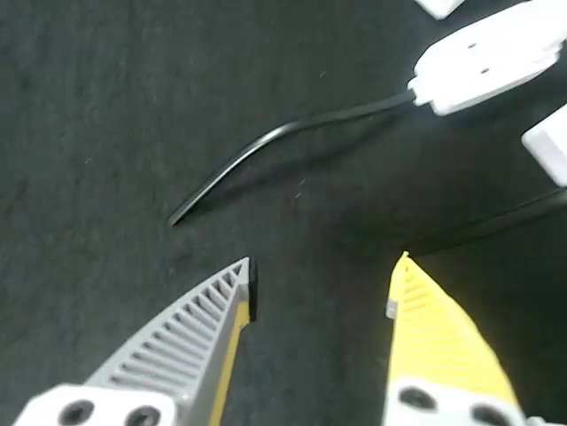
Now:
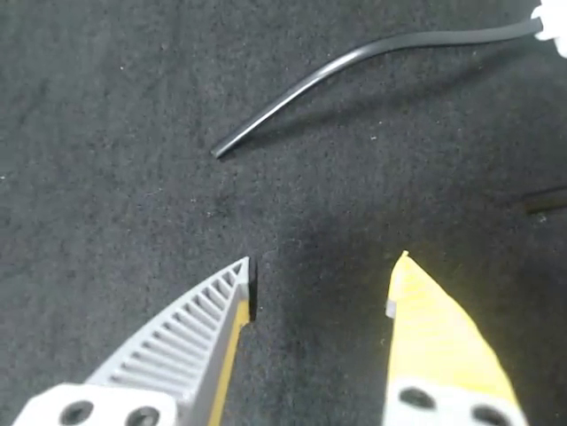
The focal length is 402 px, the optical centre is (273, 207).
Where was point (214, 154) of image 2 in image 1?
[170, 223]
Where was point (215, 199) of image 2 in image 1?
[174, 260]
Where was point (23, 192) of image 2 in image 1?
[15, 272]
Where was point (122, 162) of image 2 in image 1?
[95, 238]
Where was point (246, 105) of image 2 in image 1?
[192, 179]
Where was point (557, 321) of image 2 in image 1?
hidden
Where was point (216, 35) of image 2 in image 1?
[162, 125]
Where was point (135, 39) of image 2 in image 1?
[96, 136]
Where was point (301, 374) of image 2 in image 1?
[259, 399]
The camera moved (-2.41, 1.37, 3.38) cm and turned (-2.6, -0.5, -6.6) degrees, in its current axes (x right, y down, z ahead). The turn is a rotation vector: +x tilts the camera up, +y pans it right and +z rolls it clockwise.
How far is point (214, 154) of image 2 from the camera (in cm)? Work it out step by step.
Same point in image 1: (170, 223)
Lens distortion: small
Without the rotation = (170, 223) rotated by (2.6, 0.5, 6.6) degrees = (174, 193)
Disparity in x = 174 - 214 = -40 px
Pixels from centre = 174 - 273 = -99 px
Depth = (focal length * move right - pixels from centre * move ahead) / disparity = (402 * (-2.41) - (-99) * 3.38) / (-40) = (-968.82 - (-334.62)) / (-40) = -634.2 / (-40) = 15.9 cm
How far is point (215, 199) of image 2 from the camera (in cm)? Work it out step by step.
Same point in image 1: (174, 260)
Lens distortion: small
Without the rotation = (174, 260) rotated by (2.6, 0.5, 6.6) degrees = (174, 230)
Disparity in x = 174 - 215 = -41 px
Pixels from centre = 174 - 273 = -99 px
Depth = (focal length * move right - pixels from centre * move ahead) / disparity = (402 * (-2.41) - (-99) * 3.38) / (-41) = (-968.82 - (-334.62)) / (-41) = -634.2 / (-41) = 15.5 cm
